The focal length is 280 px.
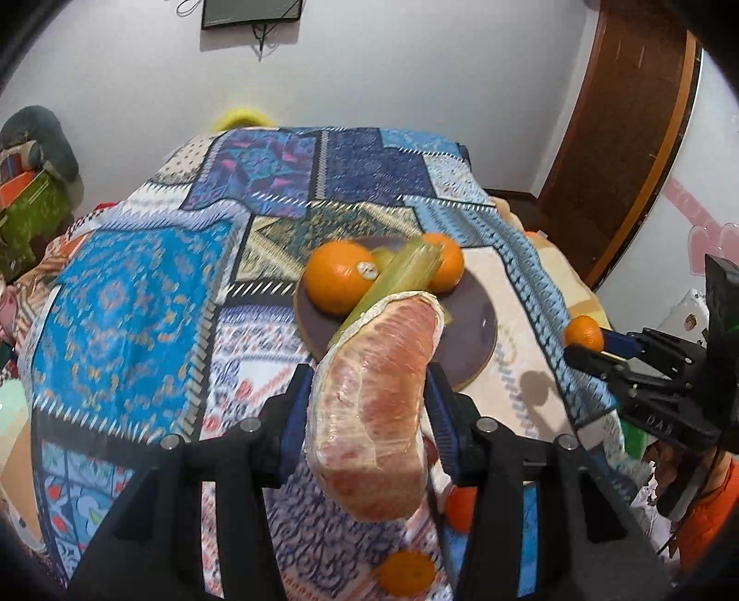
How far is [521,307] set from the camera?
0.31 metres

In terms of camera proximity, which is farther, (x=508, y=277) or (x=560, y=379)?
(x=508, y=277)

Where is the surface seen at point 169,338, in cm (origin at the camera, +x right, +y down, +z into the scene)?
(-17.8, 3.6, 20.4)

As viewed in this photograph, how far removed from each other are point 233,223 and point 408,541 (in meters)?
0.35

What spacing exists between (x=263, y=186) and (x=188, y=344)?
27.2cm

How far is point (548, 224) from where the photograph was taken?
6.100ft

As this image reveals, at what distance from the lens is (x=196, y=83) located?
74.5 cm

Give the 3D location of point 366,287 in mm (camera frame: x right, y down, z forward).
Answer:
(-3, -9, 228)

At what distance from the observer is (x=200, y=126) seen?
899 millimetres

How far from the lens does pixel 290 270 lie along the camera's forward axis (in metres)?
0.29

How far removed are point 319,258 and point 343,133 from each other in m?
0.44

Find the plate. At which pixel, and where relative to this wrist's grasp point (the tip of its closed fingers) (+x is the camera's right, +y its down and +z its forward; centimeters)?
(470, 342), offset (9.4, 0.6, 12.1)

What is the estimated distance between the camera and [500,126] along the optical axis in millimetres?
1411

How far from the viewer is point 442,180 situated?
1.625 ft

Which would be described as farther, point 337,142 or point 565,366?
point 337,142

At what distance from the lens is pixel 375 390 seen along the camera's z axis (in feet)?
0.33

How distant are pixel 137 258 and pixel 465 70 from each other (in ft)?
5.30

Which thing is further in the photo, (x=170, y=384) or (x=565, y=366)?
(x=565, y=366)
